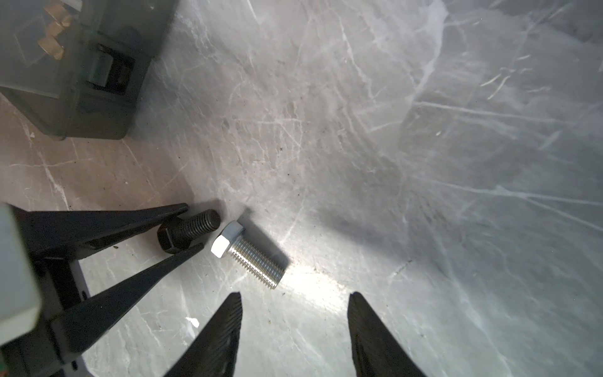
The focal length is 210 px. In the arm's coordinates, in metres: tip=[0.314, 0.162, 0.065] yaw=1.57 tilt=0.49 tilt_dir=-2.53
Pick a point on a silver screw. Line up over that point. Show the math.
Silver screw: at (231, 241)
Spot straight below the gripper: (315, 256)
Gap right in the image: about -0.051 m
Gap up in the image: about 0.013 m
Image right, in the arm's axes = (cos(yaw), sin(yaw)) = (cos(1.57), sin(1.57)) = (0.001, 1.000)
Image up, in the arm's axes = (-sin(yaw), cos(yaw)) = (-1.000, 0.001)
Move = gap right * image right + gap up * image up = -0.051 * (0.001, 1.000) + 0.013 * (-1.000, 0.001) = (-0.013, -0.051) m
Target = tip + move = (0.314, 0.162) + (-0.013, -0.051) = (0.301, 0.111) m
Distance to move = sqrt((-0.013)^2 + (-0.051)^2) = 0.053 m
Already lined up (within 0.02 m)? 0.053 >= 0.02, so no
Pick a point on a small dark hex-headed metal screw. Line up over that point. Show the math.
Small dark hex-headed metal screw: at (179, 232)
Spot straight below the gripper: (315, 256)
Gap right in the image: about -0.096 m
Gap up in the image: about 0.014 m
Image right, in the arm's axes = (cos(yaw), sin(yaw)) = (cos(1.57), sin(1.57)) = (0.001, 1.000)
Image up, in the arm's axes = (-sin(yaw), cos(yaw)) = (-1.000, 0.001)
Move = gap right * image right + gap up * image up = -0.096 * (0.001, 1.000) + 0.014 * (-1.000, 0.001) = (-0.014, -0.096) m
Target = tip + move = (0.314, 0.162) + (-0.014, -0.096) = (0.300, 0.066) m
Distance to move = sqrt((-0.014)^2 + (-0.096)^2) = 0.097 m
Already lined up (within 0.02 m)? 0.097 >= 0.02, so no
